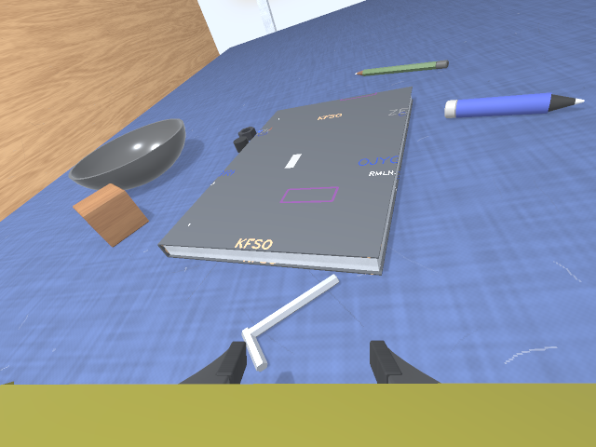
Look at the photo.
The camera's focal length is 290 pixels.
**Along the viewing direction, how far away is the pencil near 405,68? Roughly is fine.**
380 mm.

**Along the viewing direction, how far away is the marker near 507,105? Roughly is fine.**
229 mm.

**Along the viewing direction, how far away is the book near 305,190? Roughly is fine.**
215 mm.

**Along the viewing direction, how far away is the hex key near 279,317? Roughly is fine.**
151 mm.

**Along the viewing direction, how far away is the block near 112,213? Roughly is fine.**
255 mm.

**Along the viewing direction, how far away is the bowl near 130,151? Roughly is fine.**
413 mm.

